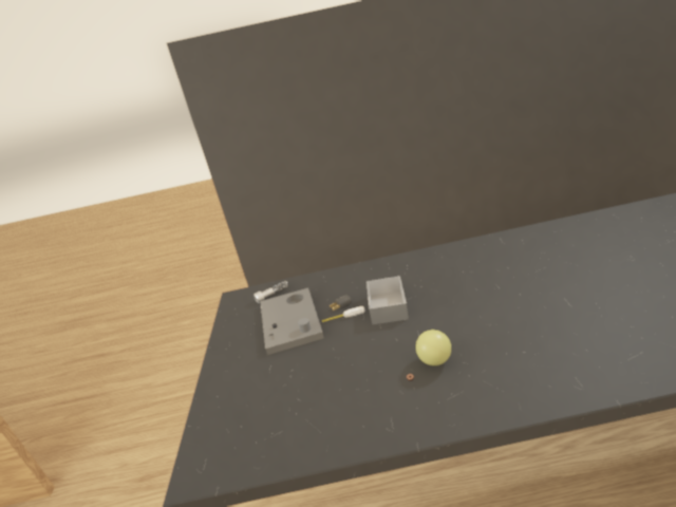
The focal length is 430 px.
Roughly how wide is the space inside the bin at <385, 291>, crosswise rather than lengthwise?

0.066 m

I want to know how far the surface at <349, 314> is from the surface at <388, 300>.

0.091 m

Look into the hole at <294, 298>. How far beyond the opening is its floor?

0.015 m

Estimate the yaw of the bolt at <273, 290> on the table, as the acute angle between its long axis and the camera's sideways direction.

36 deg

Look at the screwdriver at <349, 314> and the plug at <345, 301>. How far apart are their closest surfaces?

0.022 m

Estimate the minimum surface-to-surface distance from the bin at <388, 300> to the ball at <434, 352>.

0.101 m

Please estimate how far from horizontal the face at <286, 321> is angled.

0 deg

